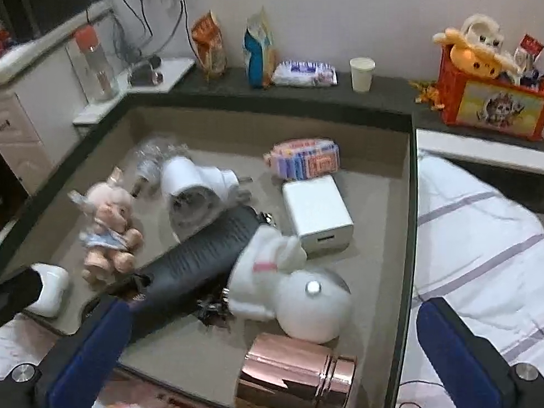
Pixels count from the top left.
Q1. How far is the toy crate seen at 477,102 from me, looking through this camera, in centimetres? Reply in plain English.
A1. Relative to the camera, the toy crate seen at 477,102 sits at a depth of 76.8 centimetres.

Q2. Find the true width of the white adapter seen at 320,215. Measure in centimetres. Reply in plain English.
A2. The true width of the white adapter seen at 320,215 is 4.0 centimetres.

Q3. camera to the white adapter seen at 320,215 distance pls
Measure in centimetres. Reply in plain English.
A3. The white adapter seen at 320,215 is at a depth of 23.4 centimetres.

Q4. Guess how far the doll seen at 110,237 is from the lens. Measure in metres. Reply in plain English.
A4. From the viewpoint of this photo, the doll seen at 110,237 is 0.232 metres away.

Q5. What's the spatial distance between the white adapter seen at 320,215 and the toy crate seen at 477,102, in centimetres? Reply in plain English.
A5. A straight line from the white adapter seen at 320,215 to the toy crate seen at 477,102 would be 79.3 centimetres long.

